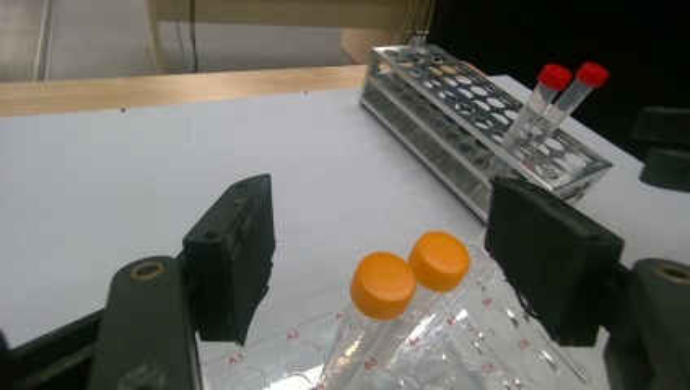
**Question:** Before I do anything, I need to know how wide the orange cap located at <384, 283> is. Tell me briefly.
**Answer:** About 19 mm.

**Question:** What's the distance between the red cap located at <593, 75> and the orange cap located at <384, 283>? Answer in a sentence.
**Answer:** That's roughly 287 mm.

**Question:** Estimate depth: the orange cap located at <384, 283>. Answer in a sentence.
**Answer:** The depth is 115 mm.

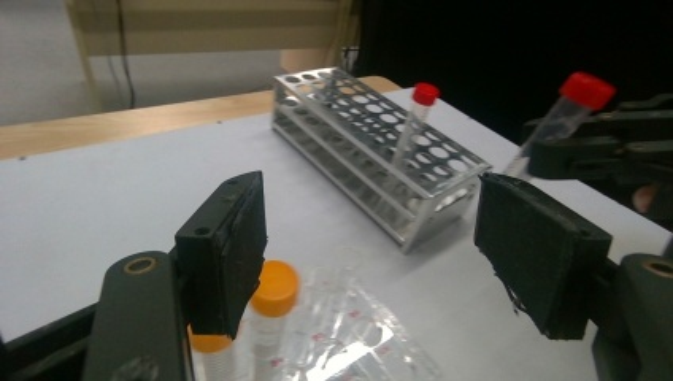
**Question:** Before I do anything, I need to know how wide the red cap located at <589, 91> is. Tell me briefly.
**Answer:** About 14 mm.

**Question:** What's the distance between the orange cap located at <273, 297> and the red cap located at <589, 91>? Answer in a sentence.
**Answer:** That's roughly 178 mm.

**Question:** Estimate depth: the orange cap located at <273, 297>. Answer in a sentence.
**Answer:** The depth is 133 mm.

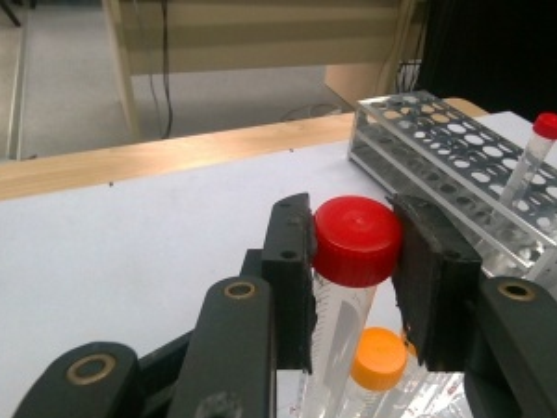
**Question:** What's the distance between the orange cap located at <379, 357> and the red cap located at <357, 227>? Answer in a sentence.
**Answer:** That's roughly 69 mm.

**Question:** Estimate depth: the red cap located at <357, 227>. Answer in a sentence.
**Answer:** The depth is 95 mm.

